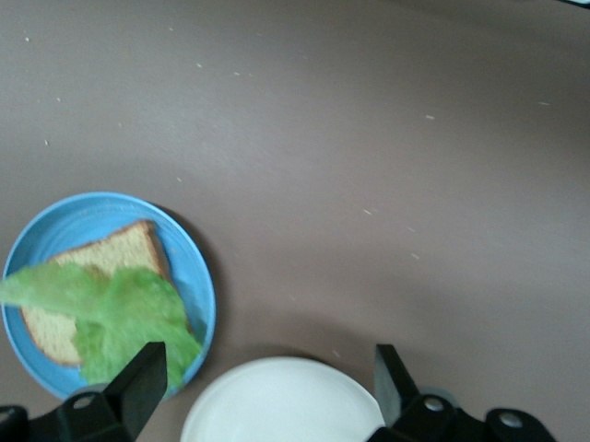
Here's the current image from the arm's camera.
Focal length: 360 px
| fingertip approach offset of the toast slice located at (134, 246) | 16 centimeters |
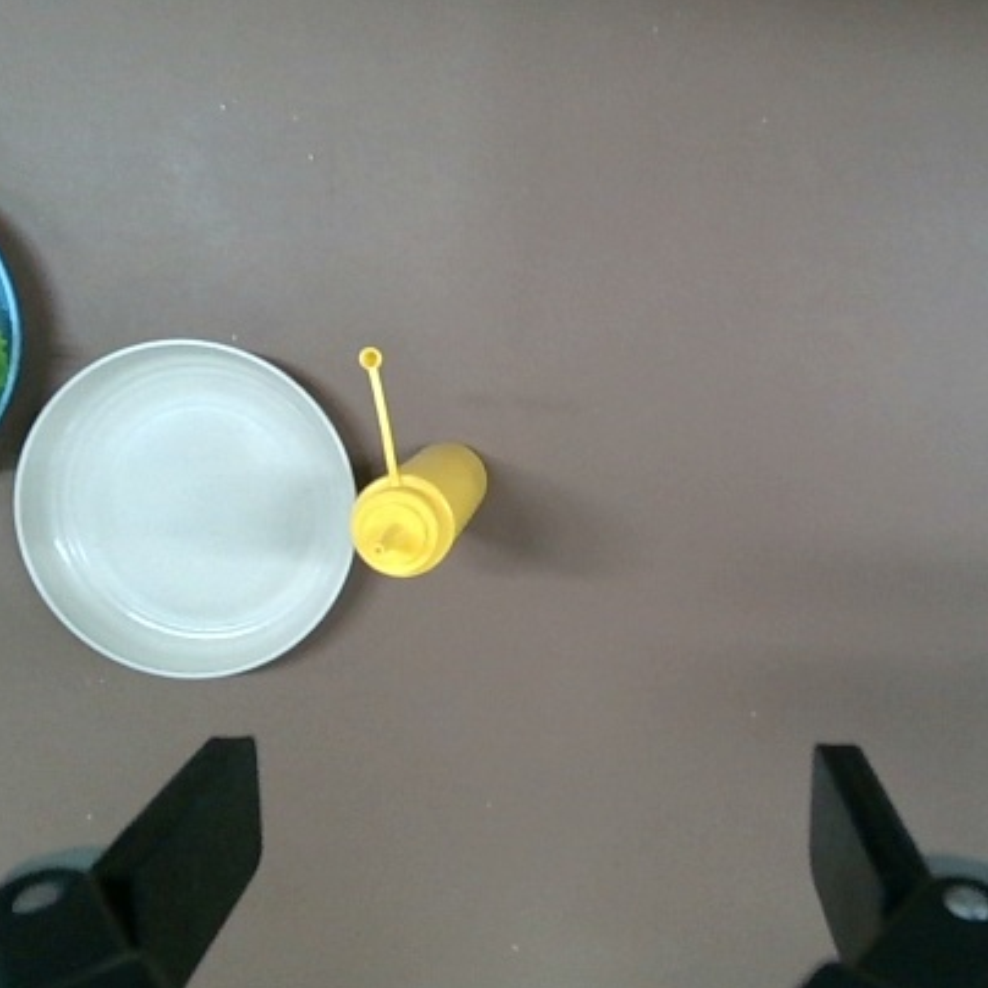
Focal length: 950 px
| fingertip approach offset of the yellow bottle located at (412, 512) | 26 centimeters |
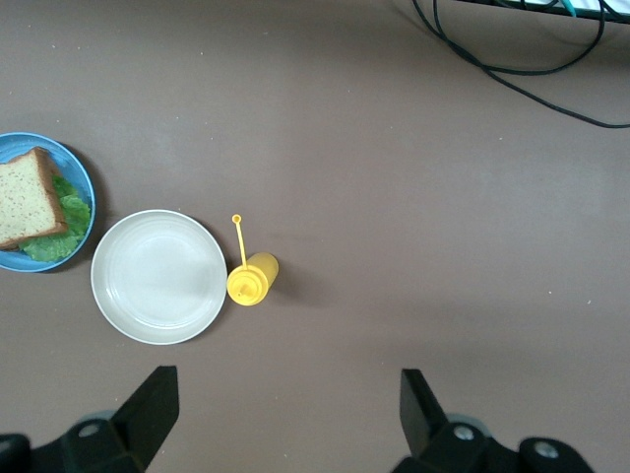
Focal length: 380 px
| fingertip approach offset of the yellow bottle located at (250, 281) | 27 centimeters |
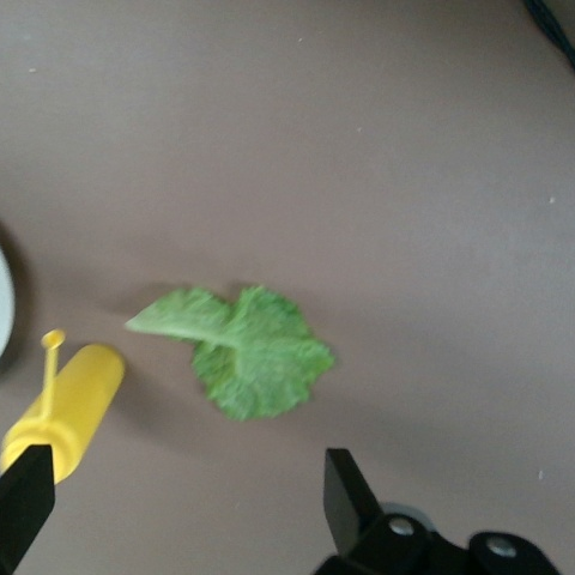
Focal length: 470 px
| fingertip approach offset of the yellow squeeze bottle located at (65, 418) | 13 centimeters |
